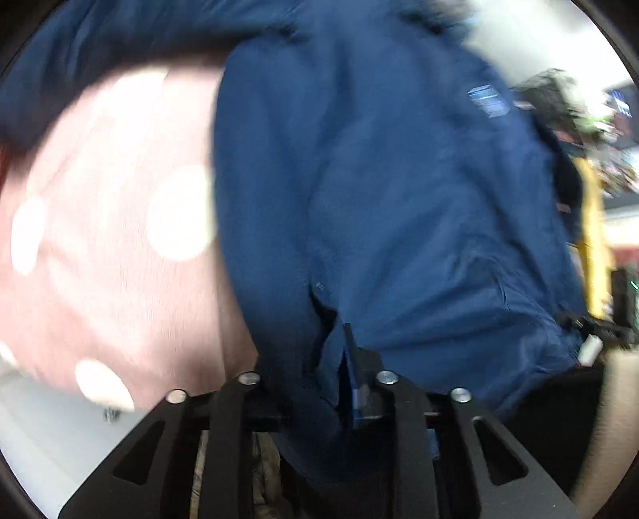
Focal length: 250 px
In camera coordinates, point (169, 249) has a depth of 6.3in.
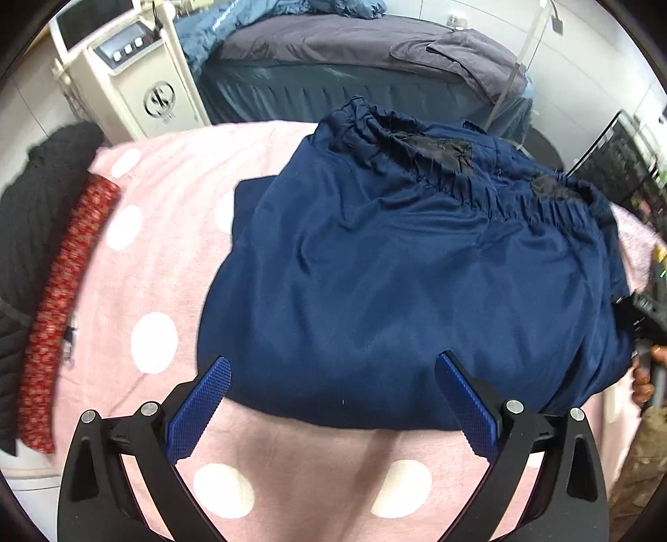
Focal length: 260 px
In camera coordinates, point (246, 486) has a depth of 6.9in.
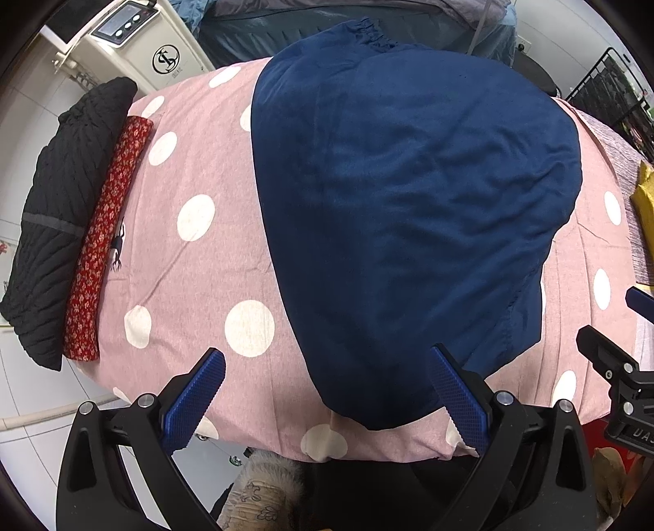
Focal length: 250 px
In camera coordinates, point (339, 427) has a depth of 11.2in.
